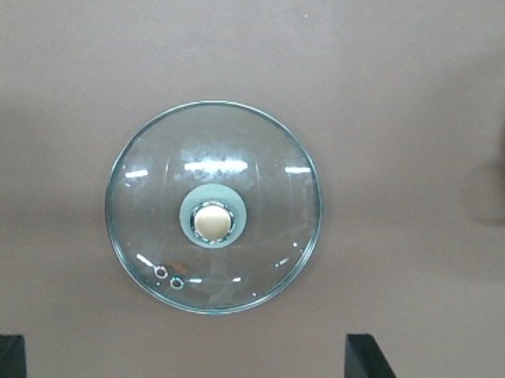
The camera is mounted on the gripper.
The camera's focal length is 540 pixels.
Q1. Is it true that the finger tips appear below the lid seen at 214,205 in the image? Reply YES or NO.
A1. YES

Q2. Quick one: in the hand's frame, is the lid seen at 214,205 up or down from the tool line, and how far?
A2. 3.7 cm down

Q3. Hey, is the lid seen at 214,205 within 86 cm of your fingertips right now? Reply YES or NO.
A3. YES

